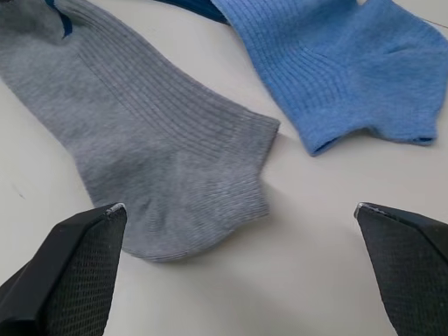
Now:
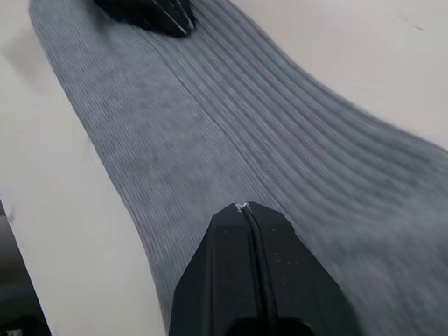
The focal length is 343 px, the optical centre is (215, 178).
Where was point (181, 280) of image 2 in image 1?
on the gripper
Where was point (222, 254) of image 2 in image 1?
on the gripper
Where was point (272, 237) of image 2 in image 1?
on the gripper
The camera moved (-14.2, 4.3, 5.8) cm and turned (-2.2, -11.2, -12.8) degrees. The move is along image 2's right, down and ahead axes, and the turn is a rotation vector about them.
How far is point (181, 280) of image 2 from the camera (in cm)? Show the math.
Match in image 1: it moves with the camera, so can't triangulate
Estimated depth ≈ 7.0 cm
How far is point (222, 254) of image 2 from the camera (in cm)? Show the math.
Match in image 1: it moves with the camera, so can't triangulate
Estimated depth ≈ 6.8 cm
